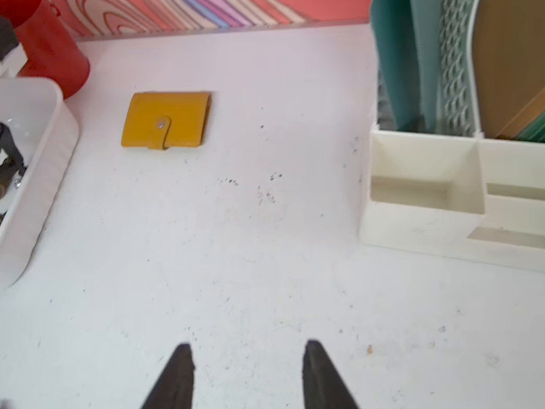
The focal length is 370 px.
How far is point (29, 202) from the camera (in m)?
0.394
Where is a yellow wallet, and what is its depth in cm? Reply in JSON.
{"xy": [165, 122], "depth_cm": 45.4}
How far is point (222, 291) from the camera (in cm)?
35.9
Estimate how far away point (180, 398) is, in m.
0.075
